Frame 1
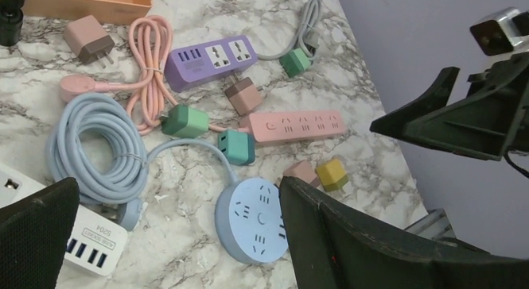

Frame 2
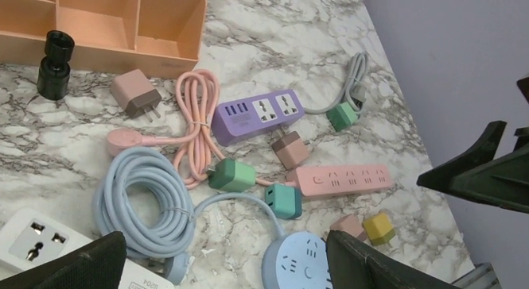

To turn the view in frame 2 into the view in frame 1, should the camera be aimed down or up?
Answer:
down
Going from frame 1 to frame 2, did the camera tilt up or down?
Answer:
up
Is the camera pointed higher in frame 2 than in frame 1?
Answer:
yes
